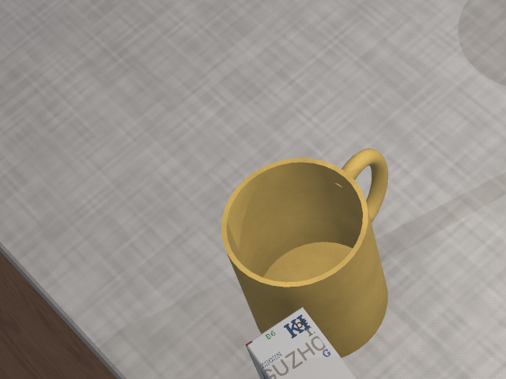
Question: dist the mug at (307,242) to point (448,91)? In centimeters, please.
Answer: 14.3

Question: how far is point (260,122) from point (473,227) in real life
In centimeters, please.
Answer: 16.3

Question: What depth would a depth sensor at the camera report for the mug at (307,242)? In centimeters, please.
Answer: 96.6

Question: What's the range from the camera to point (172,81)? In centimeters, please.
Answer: 105.9

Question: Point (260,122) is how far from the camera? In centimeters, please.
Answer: 102.8

